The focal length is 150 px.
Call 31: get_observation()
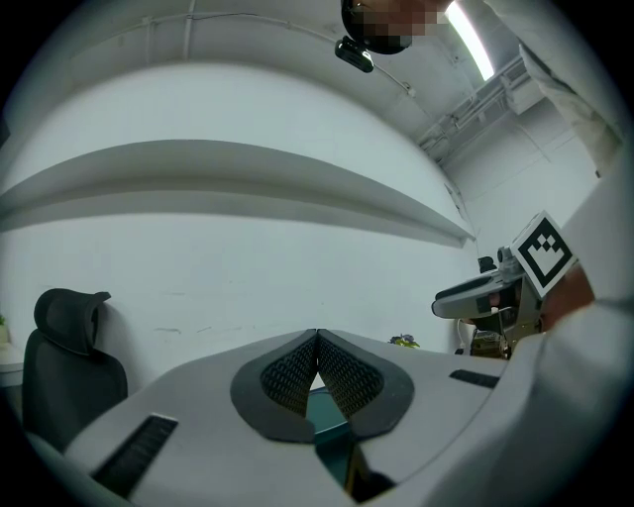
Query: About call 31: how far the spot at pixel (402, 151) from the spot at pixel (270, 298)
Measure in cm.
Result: 144.3
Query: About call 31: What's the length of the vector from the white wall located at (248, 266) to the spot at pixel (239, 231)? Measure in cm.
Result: 11.7
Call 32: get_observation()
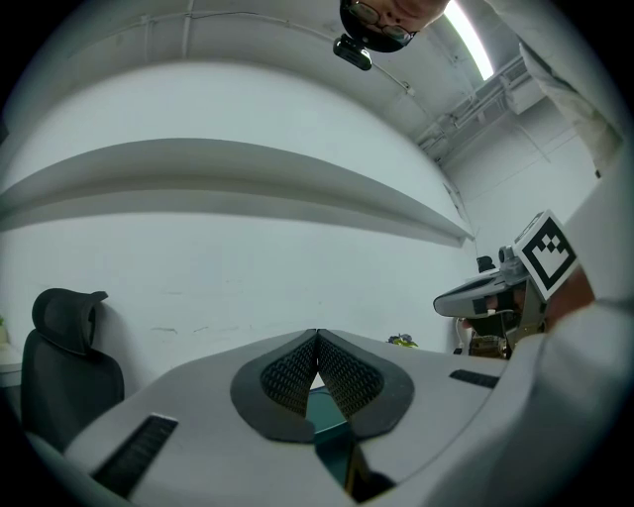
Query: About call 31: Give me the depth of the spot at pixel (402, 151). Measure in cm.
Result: 101.5
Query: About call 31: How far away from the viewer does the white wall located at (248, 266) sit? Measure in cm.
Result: 42.1
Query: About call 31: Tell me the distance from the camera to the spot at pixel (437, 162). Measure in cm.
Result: 219.8
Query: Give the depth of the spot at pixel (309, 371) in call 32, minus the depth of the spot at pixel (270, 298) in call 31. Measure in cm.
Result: -33.0
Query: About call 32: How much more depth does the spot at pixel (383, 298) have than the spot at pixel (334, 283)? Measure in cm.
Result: 8.4
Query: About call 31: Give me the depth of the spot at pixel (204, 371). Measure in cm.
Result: 4.9
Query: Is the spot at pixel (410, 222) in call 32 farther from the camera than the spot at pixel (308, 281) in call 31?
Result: Yes.
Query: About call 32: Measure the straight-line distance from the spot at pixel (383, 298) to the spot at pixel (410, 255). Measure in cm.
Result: 38.6
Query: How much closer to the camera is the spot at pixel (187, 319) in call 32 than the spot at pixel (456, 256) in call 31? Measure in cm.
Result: 98.4
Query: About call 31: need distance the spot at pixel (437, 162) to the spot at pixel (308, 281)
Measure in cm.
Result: 353.6
